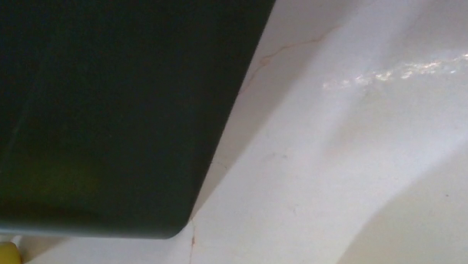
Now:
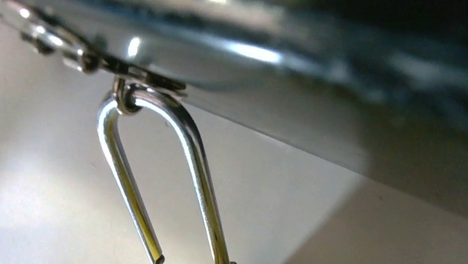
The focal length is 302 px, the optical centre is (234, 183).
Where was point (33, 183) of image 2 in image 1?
out of view
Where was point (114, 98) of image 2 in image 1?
out of view
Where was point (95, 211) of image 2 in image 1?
out of view
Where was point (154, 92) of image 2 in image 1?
out of view
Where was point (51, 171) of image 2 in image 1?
out of view
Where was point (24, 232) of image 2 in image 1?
out of view
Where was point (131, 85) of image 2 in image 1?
out of view
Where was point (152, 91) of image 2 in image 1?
out of view
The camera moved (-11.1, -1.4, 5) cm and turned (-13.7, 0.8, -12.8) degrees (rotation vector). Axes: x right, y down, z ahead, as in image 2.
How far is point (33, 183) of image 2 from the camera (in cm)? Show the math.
Same point in image 1: out of view, so can't triangulate
Estimated depth ≈ 15.5 cm
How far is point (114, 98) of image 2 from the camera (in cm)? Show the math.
Same point in image 1: out of view, so can't triangulate
Estimated depth ≈ 5.8 cm
